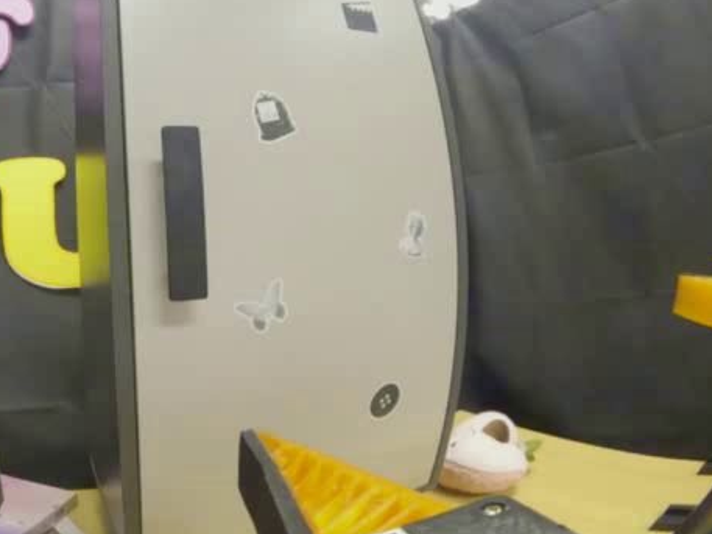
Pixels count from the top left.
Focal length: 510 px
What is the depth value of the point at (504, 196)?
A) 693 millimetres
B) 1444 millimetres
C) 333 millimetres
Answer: B)
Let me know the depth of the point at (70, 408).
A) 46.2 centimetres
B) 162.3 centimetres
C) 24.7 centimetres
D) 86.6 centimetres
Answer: D)
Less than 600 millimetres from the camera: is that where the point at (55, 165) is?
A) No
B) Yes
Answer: A)
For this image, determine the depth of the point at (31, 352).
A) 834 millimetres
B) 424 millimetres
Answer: A)
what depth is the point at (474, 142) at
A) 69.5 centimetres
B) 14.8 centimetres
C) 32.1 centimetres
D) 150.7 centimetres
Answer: D)
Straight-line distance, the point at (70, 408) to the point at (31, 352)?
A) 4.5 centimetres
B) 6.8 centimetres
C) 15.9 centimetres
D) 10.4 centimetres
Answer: C)
